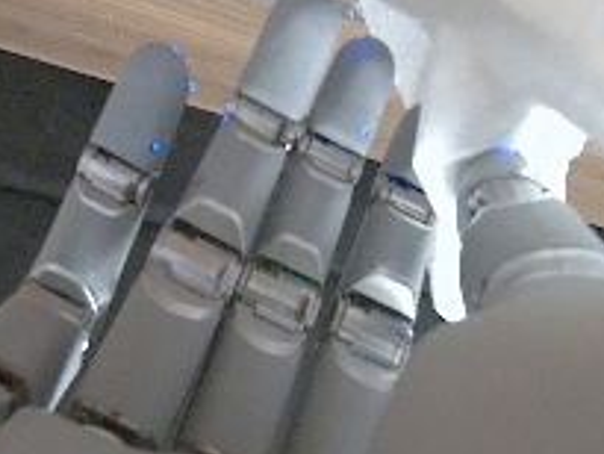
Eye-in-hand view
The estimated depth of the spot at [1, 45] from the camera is 50.7 cm.
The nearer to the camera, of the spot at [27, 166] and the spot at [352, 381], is the spot at [352, 381].
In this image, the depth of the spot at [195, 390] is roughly 11.0 cm.
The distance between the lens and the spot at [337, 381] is 11.9 cm.
